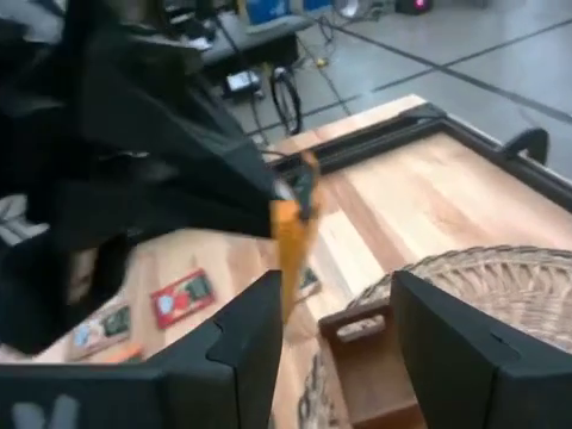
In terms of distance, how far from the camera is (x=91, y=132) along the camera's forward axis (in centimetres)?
11.6

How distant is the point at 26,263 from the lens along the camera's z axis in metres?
0.150

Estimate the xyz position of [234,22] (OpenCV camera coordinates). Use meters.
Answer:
(-0.135, -0.506, 1.022)

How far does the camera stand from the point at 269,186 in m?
0.125

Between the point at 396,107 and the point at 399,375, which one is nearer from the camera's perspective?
the point at 399,375

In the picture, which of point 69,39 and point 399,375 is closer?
point 69,39

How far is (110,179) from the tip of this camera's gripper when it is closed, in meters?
0.081

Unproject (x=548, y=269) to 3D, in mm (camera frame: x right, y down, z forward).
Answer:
(263, 56, 375)

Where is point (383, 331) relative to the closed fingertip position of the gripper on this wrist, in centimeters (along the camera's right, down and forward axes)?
(7.1, 8.4, 22.8)

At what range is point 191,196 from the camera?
128mm

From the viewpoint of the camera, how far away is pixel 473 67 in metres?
2.958

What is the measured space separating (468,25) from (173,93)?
4382 mm

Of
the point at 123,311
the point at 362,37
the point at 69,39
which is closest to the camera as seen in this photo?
the point at 69,39

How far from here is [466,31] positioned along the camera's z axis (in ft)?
11.722

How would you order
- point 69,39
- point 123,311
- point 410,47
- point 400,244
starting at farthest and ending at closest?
point 410,47, point 123,311, point 400,244, point 69,39

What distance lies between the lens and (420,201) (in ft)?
1.697

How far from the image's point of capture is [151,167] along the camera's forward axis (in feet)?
0.445

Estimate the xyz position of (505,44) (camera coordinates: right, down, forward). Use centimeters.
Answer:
(183.6, -141.7, 314.8)

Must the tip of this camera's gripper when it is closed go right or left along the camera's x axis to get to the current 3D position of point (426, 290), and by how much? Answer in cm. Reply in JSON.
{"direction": "right", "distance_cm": 1.8}

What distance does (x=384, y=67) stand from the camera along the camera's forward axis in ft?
10.901

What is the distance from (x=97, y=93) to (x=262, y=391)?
0.299 feet

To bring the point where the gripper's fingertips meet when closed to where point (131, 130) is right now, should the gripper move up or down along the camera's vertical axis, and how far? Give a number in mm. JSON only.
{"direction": "up", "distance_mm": 44}

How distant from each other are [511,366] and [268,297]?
0.049 metres

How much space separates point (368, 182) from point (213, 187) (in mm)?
486

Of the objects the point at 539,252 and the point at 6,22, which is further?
the point at 539,252

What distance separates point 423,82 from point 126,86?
3208 millimetres

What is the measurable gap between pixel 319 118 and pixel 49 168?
111.19 inches
